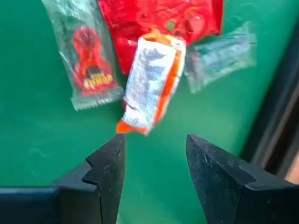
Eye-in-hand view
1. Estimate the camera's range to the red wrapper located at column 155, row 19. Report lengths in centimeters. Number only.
14.2
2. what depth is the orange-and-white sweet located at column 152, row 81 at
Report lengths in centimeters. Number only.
14.9
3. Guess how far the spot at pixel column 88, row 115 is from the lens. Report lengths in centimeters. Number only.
15.7
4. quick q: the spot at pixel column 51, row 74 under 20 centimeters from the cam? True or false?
True.
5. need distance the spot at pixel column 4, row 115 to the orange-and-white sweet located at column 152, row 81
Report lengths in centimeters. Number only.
10.6
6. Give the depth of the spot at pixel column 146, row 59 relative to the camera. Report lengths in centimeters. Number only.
14.4
